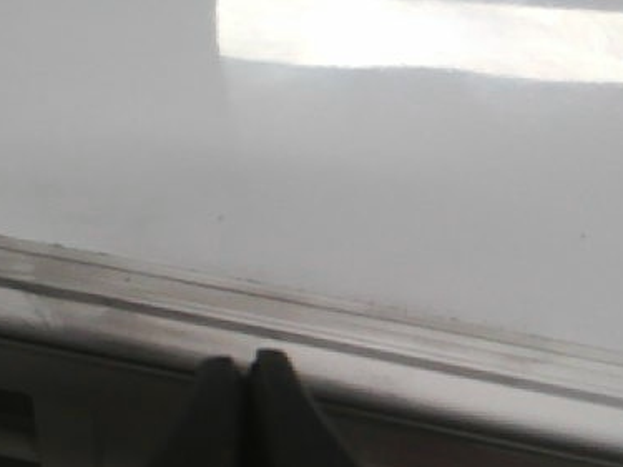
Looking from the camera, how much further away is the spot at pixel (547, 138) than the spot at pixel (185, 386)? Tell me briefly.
by 2.8 cm

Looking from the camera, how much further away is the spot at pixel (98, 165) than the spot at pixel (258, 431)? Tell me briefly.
by 9.9 cm

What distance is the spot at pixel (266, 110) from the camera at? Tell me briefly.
About 19.7 cm.

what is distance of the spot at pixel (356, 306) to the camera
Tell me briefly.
Approximately 18.5 cm.

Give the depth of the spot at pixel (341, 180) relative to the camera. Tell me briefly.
Around 19.5 cm.

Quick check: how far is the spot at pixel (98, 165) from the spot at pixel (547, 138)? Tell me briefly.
~10.8 cm

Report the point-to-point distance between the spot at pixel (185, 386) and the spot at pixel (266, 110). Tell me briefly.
6.9 cm

